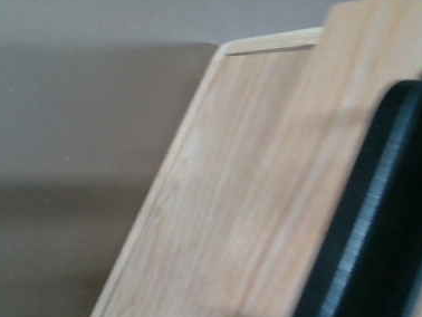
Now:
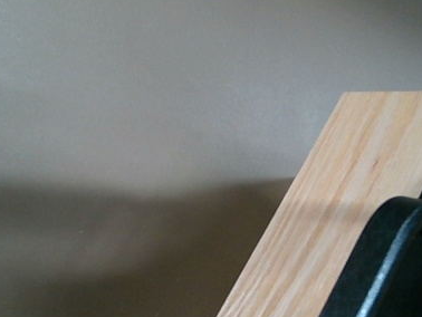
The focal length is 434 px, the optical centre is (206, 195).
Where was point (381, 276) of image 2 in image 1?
moved
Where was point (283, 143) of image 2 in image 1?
out of view
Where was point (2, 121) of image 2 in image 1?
out of view
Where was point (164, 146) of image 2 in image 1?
out of view
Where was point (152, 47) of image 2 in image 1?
out of view
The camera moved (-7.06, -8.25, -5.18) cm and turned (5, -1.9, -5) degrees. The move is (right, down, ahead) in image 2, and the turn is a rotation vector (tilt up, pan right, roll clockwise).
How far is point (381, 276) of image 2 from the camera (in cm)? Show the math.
In image 1: it moved, so can't triangulate
Estimated depth ≈ 12.6 cm
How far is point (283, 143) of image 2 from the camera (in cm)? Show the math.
In image 1: out of view, so can't triangulate
Estimated depth ≈ 42.1 cm
